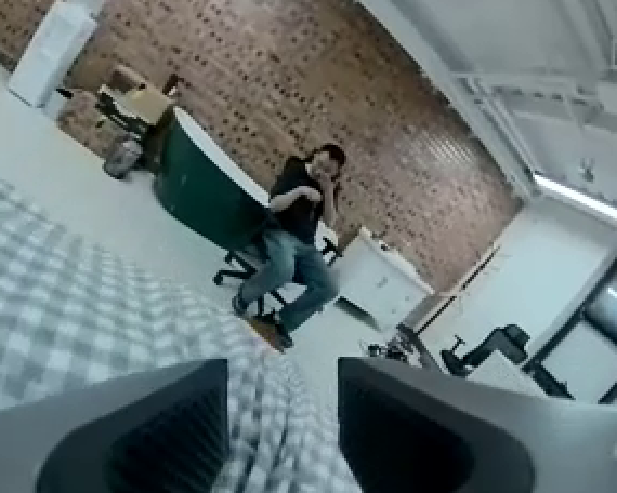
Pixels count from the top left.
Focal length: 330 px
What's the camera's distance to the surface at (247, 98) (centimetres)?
301.8

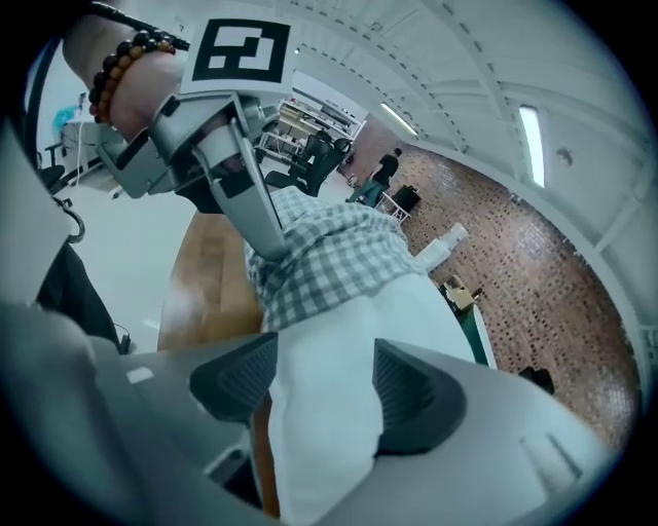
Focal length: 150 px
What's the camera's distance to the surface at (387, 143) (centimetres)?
536.1

